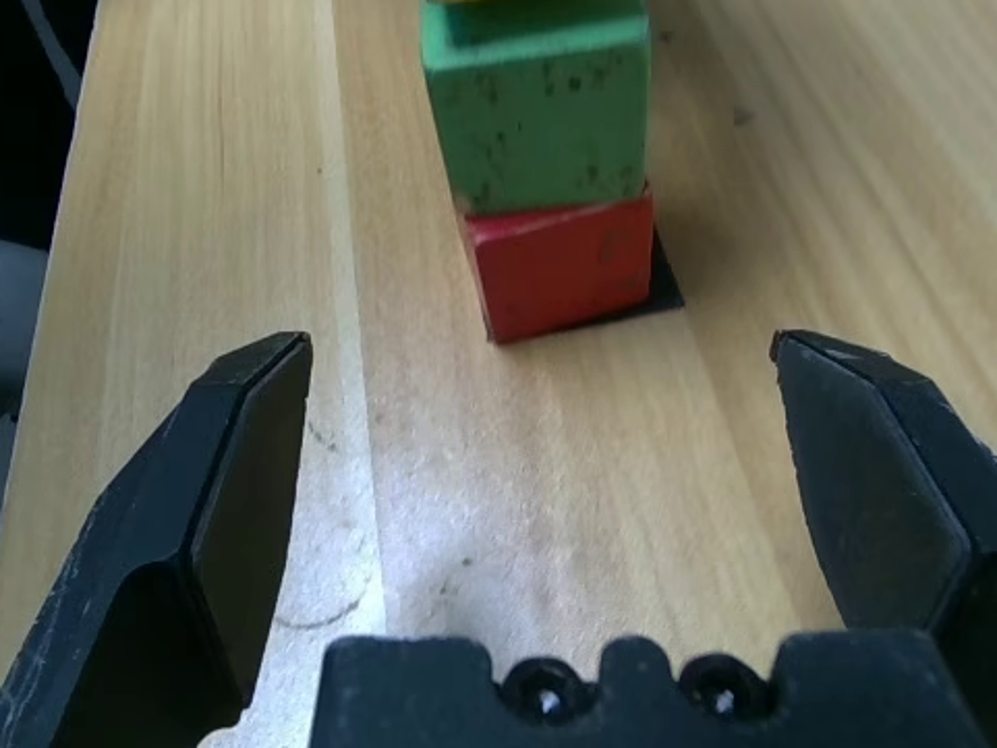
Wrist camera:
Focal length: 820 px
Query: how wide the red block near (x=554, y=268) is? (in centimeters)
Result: 4.0
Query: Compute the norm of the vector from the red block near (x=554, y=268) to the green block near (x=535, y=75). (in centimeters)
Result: 5.0
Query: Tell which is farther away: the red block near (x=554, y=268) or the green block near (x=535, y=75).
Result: red block
